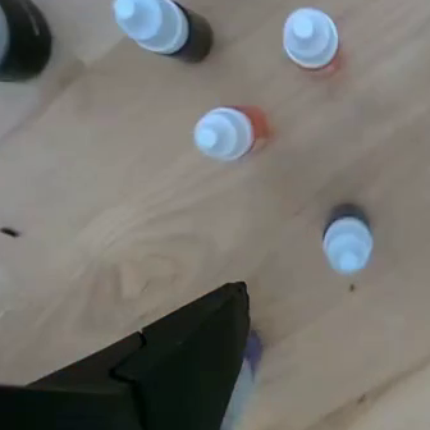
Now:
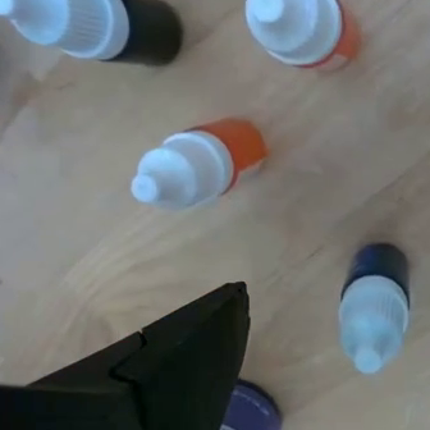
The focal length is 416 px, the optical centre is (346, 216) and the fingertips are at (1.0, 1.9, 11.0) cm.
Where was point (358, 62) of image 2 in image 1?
[341, 71]
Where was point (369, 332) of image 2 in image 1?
[350, 248]
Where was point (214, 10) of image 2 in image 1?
[235, 30]
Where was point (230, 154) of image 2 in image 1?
[252, 127]
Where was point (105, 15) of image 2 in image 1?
[176, 24]
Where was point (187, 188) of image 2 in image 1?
[230, 144]
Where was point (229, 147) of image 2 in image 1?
[252, 122]
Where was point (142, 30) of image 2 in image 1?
[194, 36]
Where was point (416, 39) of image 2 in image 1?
[382, 59]
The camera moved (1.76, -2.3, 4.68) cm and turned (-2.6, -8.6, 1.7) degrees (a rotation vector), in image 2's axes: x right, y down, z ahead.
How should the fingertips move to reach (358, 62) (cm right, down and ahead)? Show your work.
Same point in image 1: (341, 71)
Lens distortion: small
With the camera's turn undone = (341, 71) rotated by (2.6, 8.6, -1.7) degrees = (400, 47)
Disparity in x = 400 - 358 = 42 px
Pixels from centre = 400 - 346 = 54 px
Depth = (focal length * move right - pixels from centre * move ahead) / disparity = (416 * 1.76 - 54 * 4.68) / 42 = (732.16 - 252.72) / 42 = 479.44 / 42 = 11.4 cm
Right of the camera = (x - centre x) * depth / focal length = (358 - 346) * 11.4 / 416 = 0.3 cm
Down from the camera = (y - centre y) * depth / focal length = (62 - 216) * 11.4 / 416 = -4.2 cm
Offset = (right, down, depth) - fingertips = (0.3, -4.2, 11.4) - (1.0, 1.9, 11.0) = (-0.7, -6.1, 0.4) cm
Between the fingers? no
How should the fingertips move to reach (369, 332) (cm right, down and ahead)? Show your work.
Same point in image 1: (350, 248)
Lens distortion: small
With the camera's turn undone = (350, 248) rotated by (2.6, 8.6, -1.7) degrees = (414, 228)
Disparity in y = 228 - 332 = -104 px
Pixels from centre = 228 - 216 = 12 px
Depth = (focal length * move down - pixels from centre * move ahead) / disparity = (416 * (-2.3) - 12 * 4.68) / (-104) = (-956.8 - 56.16) / (-104) = -1012.96 / (-104) = 9.7 cm
Right of the camera = (x - centre x) * depth / focal length = (369 - 346) * 9.7 / 416 = 0.5 cm
Down from the camera = (y - centre y) * depth / focal length = (332 - 216) * 9.7 / 416 = 2.7 cm
Offset = (right, down, depth) - fingertips = (0.5, 2.7, 9.7) - (1.0, 1.9, 11.0) = (-0.5, 0.8, -1.3) cm
Between the fingers? yes
